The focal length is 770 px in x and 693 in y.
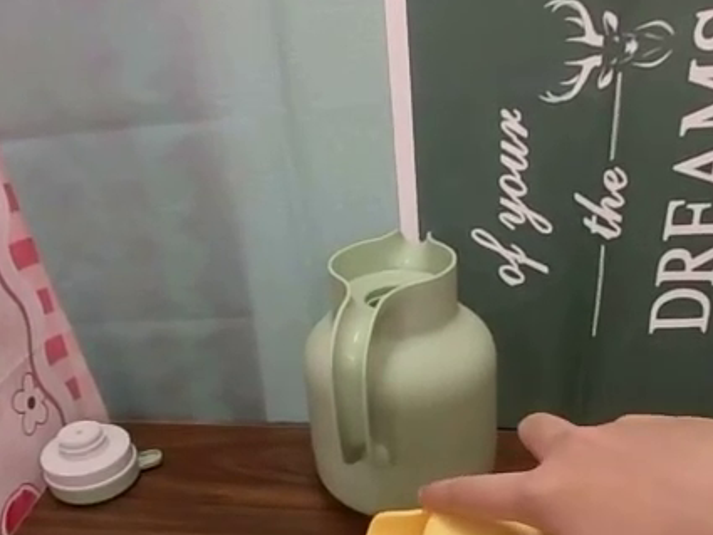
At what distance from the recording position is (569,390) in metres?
0.72

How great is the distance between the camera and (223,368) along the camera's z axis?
0.78 m

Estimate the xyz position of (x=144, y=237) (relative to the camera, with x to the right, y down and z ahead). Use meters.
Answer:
(-0.191, -0.029, 0.699)

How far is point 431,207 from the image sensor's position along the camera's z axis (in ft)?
2.25

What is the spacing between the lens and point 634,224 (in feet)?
2.16

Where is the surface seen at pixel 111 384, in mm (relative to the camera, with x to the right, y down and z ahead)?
(-262, 137, 802)

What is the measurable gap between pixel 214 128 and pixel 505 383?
369 millimetres

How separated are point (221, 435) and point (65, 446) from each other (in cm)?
15.4

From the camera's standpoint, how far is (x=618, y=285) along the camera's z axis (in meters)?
0.68

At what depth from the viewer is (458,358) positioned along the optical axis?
1.953 ft

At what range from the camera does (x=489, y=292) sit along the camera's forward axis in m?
0.71

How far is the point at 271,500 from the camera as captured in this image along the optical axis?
67.5cm

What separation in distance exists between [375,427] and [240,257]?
8.99 inches

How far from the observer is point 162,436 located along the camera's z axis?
2.534ft

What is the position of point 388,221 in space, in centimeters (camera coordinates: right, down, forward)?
(2.7, -4.3, 68.4)
